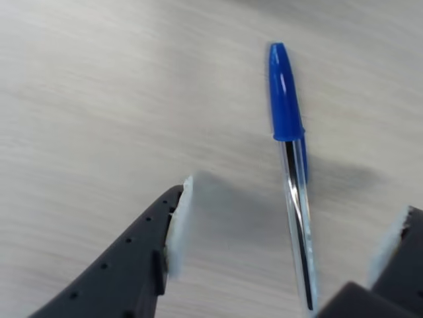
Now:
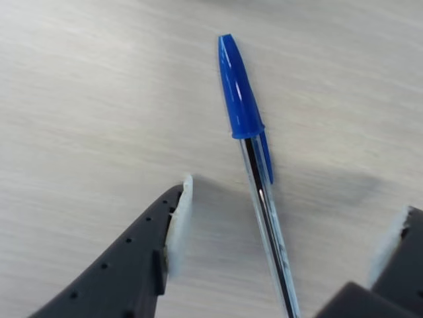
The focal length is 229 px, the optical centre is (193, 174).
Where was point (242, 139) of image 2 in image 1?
moved
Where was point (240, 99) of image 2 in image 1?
moved
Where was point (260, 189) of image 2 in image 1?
moved
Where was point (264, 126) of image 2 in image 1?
moved
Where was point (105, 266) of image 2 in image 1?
on the gripper
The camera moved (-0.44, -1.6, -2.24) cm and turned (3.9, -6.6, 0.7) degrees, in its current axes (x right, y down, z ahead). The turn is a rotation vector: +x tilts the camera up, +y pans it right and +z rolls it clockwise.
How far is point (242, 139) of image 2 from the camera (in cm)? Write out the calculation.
Same point in image 1: it moved, so can't triangulate
Estimated depth ≈ 10.5 cm
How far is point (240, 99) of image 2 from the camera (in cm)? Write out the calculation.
Same point in image 1: it moved, so can't triangulate
Estimated depth ≈ 9.8 cm
